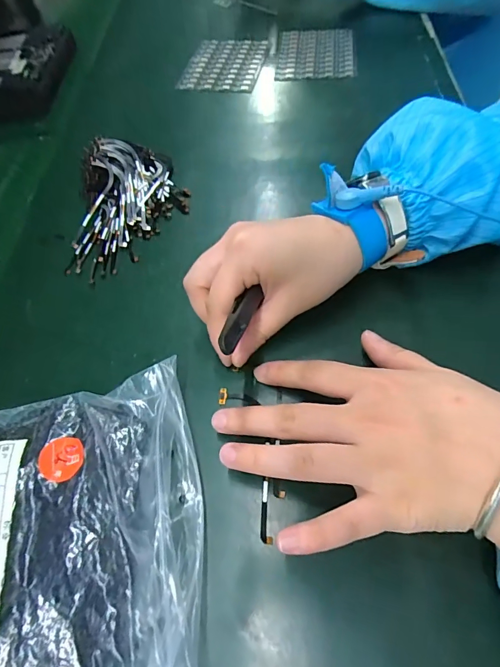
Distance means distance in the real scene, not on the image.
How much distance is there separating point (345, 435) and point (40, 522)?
0.158 m

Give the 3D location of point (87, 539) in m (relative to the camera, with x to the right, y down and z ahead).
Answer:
(-0.080, 0.100, 0.196)

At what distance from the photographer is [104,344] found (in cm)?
26.9

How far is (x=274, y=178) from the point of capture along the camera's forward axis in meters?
0.330

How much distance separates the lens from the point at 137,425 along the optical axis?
21.7 centimetres

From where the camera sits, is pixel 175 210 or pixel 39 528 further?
pixel 175 210

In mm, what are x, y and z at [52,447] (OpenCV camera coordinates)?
(-109, 63, 222)

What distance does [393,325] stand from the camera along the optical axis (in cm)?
26.0

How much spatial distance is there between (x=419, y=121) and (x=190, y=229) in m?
0.171

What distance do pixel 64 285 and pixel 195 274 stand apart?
12.7cm

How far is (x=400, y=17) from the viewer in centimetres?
46.0

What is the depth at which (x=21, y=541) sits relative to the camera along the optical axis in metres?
0.195

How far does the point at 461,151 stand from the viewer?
8.91 inches

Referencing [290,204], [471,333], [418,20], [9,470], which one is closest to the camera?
[9,470]

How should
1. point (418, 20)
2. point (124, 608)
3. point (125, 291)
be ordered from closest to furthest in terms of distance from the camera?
point (124, 608)
point (125, 291)
point (418, 20)

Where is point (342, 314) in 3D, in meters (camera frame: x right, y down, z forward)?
(0.060, -0.013, 0.262)

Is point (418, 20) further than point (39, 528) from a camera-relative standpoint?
Yes

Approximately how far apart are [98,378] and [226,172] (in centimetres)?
19.9

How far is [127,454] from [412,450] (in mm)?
138

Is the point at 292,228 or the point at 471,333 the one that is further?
the point at 471,333

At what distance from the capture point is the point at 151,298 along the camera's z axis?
285 mm

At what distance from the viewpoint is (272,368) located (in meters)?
0.234

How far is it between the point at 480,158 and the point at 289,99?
22.5 cm
